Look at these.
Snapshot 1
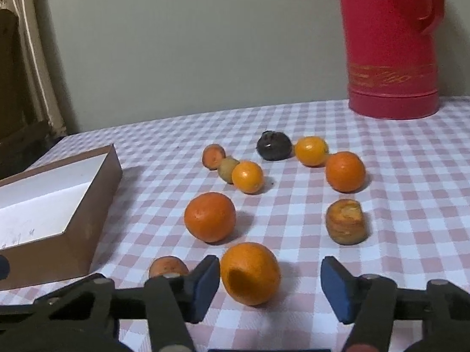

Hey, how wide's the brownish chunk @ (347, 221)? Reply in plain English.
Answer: The real-world width of the brownish chunk @ (347, 221) is close to 1.2 inches.
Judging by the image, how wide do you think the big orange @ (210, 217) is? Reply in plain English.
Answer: The span of the big orange @ (210, 217) from edge to edge is 1.7 inches.
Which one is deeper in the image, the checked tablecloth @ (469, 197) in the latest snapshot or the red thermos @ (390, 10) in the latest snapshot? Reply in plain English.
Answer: Checking the red thermos @ (390, 10) in the latest snapshot against the checked tablecloth @ (469, 197) in the latest snapshot, the farther from the camera turns out to be the red thermos.
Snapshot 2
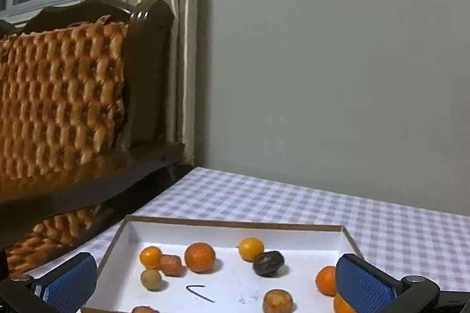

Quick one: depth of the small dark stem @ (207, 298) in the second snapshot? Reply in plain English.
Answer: The estimated depth of the small dark stem @ (207, 298) in the second snapshot from the camera is 16.8 inches.
